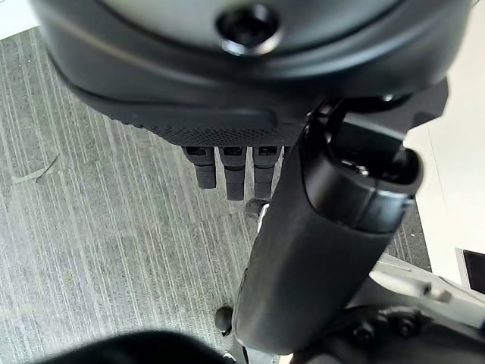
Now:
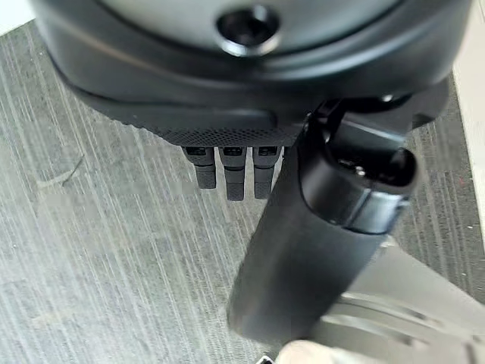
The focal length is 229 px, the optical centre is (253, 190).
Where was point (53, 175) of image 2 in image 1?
[28, 172]
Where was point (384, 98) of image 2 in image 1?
on the gripper
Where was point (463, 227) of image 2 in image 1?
[406, 235]
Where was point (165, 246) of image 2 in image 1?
[130, 244]
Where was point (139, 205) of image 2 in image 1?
[108, 203]
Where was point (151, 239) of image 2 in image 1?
[117, 236]
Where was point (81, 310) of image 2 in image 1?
[41, 307]
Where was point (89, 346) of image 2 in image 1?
[46, 345]
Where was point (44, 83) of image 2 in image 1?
[29, 87]
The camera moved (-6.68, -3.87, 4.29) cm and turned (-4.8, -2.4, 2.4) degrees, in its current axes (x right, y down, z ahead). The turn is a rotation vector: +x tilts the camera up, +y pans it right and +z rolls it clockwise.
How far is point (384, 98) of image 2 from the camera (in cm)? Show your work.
In image 1: it moves with the camera, so can't triangulate
Depth: about 5.6 cm
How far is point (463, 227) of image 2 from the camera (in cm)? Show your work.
In image 1: (406, 235)
Lens distortion: small
Without the rotation = (406, 235) rotated by (4.8, 2.4, -2.4) degrees = (420, 210)
Parallax in x = 420 - 463 = -43 px
Pixels from centre = 420 - 253 = 167 px
Depth = (focal length * move right - pixels from centre * move ahead) / parallax = (229 * (-6.68) - 167 * 4.29) / (-43) = (-1529.72 - 716.43) / (-43) = -2246.15 / (-43) = 52.2 cm
